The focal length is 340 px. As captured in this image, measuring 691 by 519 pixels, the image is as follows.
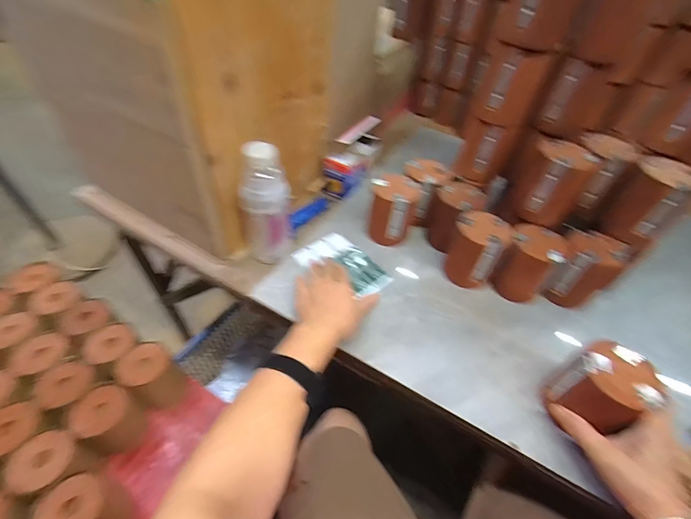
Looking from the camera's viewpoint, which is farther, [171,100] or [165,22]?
[171,100]

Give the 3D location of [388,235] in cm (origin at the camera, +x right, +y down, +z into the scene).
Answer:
(7.7, -4.2, 60.4)

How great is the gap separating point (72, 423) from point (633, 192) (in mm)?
892

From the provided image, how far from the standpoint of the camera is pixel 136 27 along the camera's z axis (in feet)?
1.093

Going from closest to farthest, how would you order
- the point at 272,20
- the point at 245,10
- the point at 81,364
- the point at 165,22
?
the point at 165,22 → the point at 245,10 → the point at 272,20 → the point at 81,364

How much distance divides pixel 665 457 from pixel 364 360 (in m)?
0.323

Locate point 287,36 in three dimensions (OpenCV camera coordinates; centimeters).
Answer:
(-7.8, -29.9, 45.9)

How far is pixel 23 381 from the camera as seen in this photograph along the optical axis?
1.815 ft

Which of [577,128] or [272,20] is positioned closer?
[272,20]

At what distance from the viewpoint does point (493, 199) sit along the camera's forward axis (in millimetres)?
615

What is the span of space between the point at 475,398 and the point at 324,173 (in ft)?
1.578

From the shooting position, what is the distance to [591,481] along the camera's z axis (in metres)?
0.379

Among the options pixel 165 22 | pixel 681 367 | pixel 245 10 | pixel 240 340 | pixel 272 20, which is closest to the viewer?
pixel 165 22

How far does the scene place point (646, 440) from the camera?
34.3 centimetres

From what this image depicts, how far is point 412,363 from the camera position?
465 millimetres

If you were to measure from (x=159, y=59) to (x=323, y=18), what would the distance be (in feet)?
0.880

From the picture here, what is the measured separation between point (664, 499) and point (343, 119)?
704 mm

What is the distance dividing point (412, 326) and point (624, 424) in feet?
0.824

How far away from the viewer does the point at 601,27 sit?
0.411 m

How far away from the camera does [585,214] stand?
54.2 cm

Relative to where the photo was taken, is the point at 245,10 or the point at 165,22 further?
the point at 245,10

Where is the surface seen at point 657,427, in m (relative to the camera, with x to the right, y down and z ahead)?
(0.314, 0.169, 0.344)

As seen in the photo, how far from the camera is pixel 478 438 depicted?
0.423 metres
